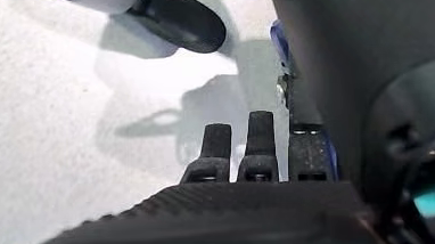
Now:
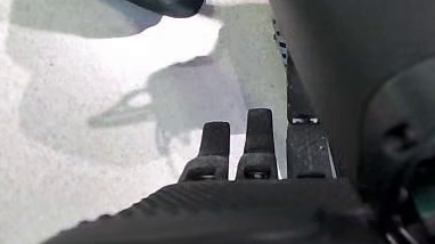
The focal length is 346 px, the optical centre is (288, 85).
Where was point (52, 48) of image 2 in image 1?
[87, 75]
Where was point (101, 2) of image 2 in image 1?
[133, 35]
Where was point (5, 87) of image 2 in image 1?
[42, 109]
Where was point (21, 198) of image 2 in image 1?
[47, 213]
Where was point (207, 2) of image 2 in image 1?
[229, 37]
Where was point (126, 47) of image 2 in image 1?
[153, 76]
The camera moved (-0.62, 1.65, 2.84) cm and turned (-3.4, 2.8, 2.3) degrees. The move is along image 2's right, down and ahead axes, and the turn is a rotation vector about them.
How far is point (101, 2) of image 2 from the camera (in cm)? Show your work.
In image 1: (133, 35)
Lens distortion: small
Corrected for the turn = (133, 35) rotated by (3.4, -2.8, -2.3) degrees = (108, 19)
Shift in y = 19 − 2 = 17 px
Pixels from centre = 19 − 85 = -66 px
Depth = (focal length × move down − pixels from centre × move ahead) ÷ shift = (346 × 1.65 − (-66) × 2.84) ÷ 17 = (570.9 − (-187.44)) ÷ 17 = 758.34 ÷ 17 = 44.6 cm
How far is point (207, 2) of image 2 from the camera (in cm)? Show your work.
In image 1: (229, 37)
Lens distortion: small
Corrected for the turn = (229, 37) rotated by (3.4, -2.8, -2.3) degrees = (208, 18)
Shift in y = 18 − 2 = 16 px
Pixels from centre = 18 − 85 = -67 px
Depth = (focal length × move down − pixels from centre × move ahead) ÷ shift = (346 × 1.65 − (-67) × 2.84) ÷ 16 = (570.9 − (-190.28)) ÷ 16 = 761.18 ÷ 16 = 47.6 cm
